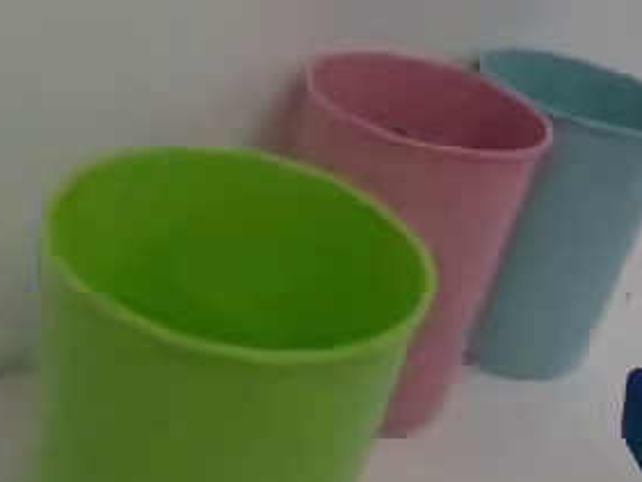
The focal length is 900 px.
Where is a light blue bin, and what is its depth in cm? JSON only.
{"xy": [574, 206], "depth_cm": 63.9}
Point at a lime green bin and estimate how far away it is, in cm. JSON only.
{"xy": [220, 444], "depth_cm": 32.5}
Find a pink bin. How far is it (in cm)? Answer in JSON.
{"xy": [435, 215], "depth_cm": 53.9}
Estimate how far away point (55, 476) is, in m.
0.37
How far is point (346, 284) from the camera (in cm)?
43.8
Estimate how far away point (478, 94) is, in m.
0.65
